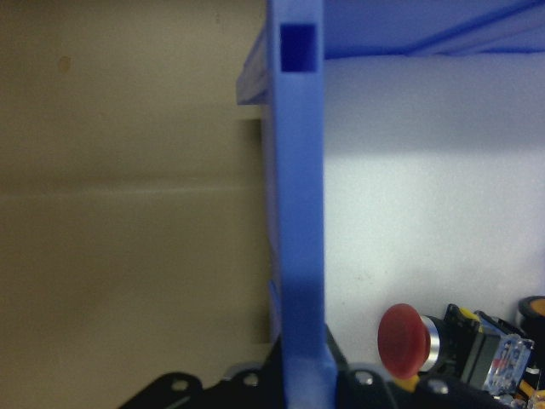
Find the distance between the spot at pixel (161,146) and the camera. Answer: The camera is 0.253 meters from the spot at pixel (161,146).
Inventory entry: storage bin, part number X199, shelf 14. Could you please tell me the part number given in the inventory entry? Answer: The part number is X199.
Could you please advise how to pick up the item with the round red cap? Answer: Grip it gently by its body behind the cap, so that the cap isn't pressed and the clear part isn't strained.
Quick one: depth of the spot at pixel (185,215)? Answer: It's about 0.261 meters away.
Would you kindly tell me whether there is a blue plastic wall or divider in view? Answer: Yes, there is.
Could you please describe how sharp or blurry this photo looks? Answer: The photo is rather soft and slightly blurry overall.
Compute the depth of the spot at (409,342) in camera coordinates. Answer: It's about 0.238 meters away.
